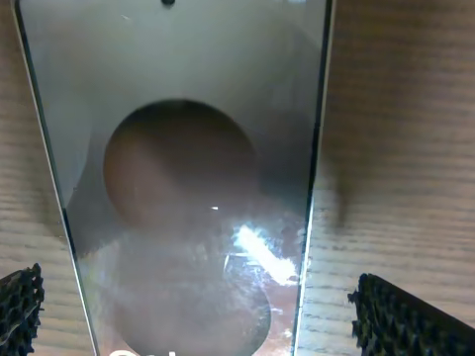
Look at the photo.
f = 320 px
* **planar gripper move to the phone near column 181, row 148 (centimetres; use signs: + is left and down):** 1, -4
